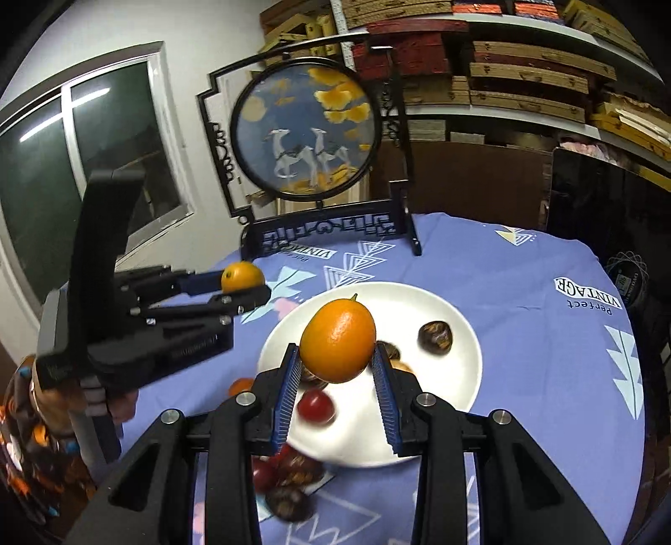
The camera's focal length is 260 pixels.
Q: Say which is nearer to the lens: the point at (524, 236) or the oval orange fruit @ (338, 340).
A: That would be the oval orange fruit @ (338, 340).
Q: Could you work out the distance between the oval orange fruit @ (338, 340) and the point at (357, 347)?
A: Approximately 0.9 cm.
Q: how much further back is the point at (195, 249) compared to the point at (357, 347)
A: It's 118.7 cm deeper.
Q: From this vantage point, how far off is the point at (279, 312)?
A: Maybe 41.5 cm.
